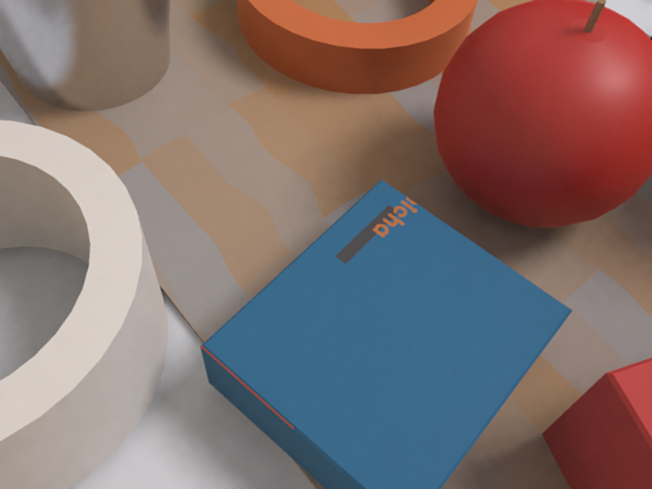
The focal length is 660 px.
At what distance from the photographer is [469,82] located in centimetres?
20.5

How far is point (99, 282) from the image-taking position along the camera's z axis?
167 mm

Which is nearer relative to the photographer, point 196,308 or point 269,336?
point 269,336

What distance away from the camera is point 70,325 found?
0.524 feet

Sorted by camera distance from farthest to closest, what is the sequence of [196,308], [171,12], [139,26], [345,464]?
[171,12], [139,26], [196,308], [345,464]

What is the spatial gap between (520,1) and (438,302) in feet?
0.635

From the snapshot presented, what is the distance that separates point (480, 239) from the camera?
240mm

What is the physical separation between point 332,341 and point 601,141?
0.316ft

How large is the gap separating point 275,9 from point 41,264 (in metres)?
0.134

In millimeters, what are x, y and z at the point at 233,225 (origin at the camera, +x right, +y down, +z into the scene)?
(-33, -7, 237)

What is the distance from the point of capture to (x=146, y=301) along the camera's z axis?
0.582 feet

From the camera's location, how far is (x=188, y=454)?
0.636 ft

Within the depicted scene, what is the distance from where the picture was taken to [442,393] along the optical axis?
177 millimetres

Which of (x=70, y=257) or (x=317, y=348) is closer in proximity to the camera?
(x=317, y=348)

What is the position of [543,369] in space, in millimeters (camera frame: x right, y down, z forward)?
(70, 40, 213)

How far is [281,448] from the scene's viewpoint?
0.193 metres

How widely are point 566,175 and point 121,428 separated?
0.148m

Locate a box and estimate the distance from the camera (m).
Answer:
(382, 347), 0.183 m
